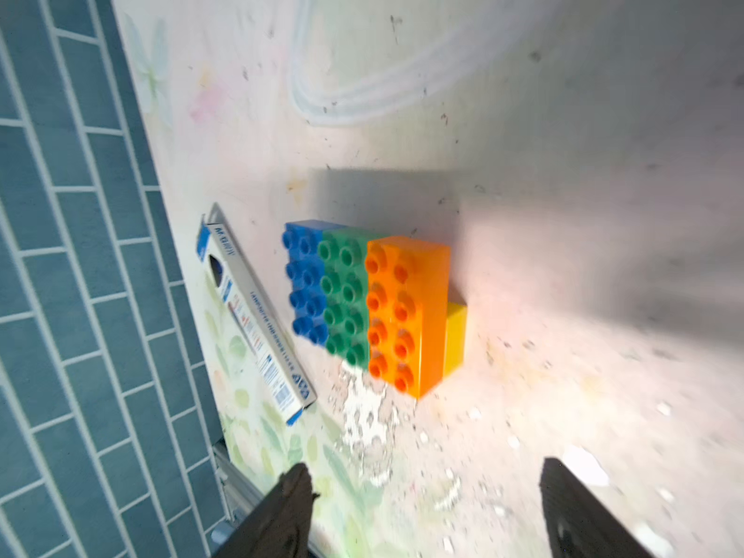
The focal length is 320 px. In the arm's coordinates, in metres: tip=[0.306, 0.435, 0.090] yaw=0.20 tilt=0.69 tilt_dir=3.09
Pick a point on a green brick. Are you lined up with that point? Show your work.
Green brick: at (343, 246)
Spot straight below the gripper: (522, 362)
Gap right in the picture ≈ -0.071 m
Gap up in the picture ≈ 0.051 m
Picture right, in the arm's axes = (cos(yaw), sin(yaw)) = (cos(0.20), sin(0.20)) = (0.980, 0.199)
Picture up, in the arm's axes = (-sin(yaw), cos(yaw)) = (-0.199, 0.980)
Move = gap right × picture right + gap up × picture up = -0.071 × (0.980, 0.199) + 0.051 × (-0.199, 0.980) = (-0.080, 0.036) m
Goal = tip + move = (0.306, 0.435) + (-0.080, 0.036) = (0.226, 0.471) m
Length of the move = √((-0.080)² + 0.036²) = 0.088 m
Lined up (within 0.02 m)? 0.088 ≥ 0.02, so no
